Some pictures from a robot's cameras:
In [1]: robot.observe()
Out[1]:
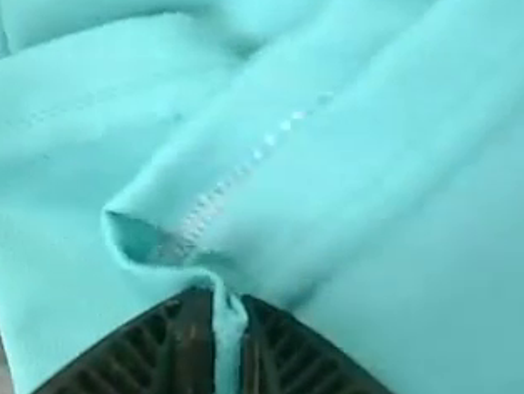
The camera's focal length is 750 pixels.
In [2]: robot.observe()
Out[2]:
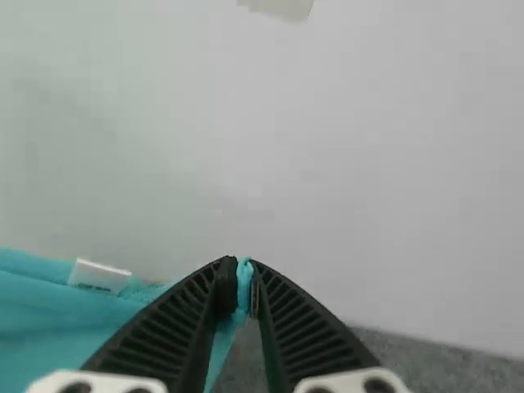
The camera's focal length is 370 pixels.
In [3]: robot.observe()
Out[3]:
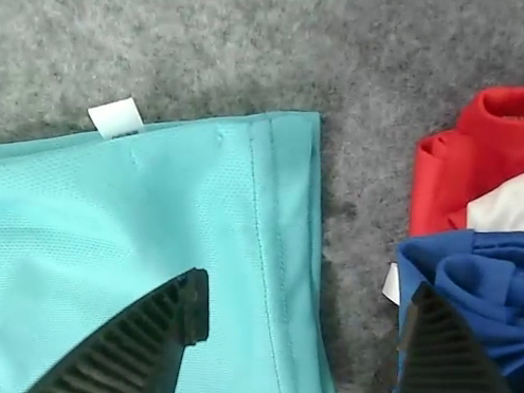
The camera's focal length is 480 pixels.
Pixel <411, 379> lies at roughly 0.09 m from the camera.
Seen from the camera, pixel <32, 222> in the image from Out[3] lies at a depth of 0.18 m.
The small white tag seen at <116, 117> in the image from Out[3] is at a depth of 0.16 m.
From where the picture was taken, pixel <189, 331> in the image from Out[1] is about 0.12 m away.
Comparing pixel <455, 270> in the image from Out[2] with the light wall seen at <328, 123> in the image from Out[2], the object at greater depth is pixel <455, 270> in the image from Out[2].
